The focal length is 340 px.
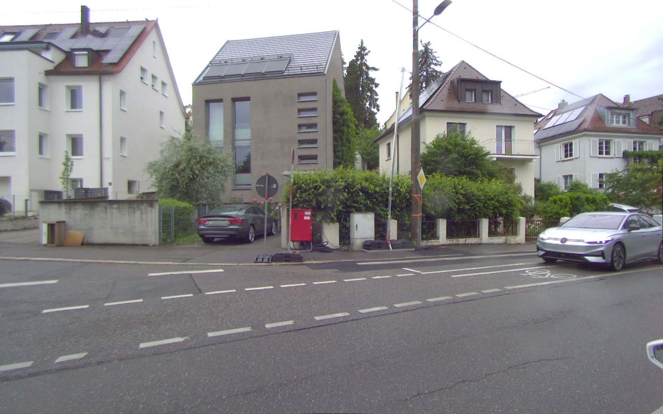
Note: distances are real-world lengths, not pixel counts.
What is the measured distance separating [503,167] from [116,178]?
2600 cm

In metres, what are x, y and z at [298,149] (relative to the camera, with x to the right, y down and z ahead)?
(-1.94, -3.15, 18.55)

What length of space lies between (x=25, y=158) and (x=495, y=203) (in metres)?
26.4

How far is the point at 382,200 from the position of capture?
12311 mm

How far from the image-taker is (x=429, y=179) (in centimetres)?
1362

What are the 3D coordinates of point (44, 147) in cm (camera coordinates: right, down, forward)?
(-1868, -387, 2193)

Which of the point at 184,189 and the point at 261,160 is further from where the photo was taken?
the point at 261,160

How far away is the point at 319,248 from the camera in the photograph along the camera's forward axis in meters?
10.7

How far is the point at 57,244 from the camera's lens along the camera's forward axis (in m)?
11.3

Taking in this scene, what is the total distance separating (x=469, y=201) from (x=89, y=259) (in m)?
13.0

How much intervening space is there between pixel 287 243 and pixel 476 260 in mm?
5845

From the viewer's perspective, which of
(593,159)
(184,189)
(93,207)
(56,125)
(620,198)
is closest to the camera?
(93,207)

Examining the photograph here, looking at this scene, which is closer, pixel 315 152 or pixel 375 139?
pixel 315 152

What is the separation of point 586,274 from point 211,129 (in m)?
18.4

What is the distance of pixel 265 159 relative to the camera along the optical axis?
18.8 metres

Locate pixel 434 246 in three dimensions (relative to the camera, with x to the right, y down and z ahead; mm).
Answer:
(3691, 1297, 12495)

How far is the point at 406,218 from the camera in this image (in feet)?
41.9

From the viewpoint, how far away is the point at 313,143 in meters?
18.6

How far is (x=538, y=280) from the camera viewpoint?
718 cm

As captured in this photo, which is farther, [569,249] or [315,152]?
[315,152]

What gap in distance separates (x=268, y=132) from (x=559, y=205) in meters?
15.9

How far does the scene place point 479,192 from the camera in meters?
14.6

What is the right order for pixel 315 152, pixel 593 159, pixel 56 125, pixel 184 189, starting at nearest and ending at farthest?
pixel 184 189 → pixel 315 152 → pixel 56 125 → pixel 593 159
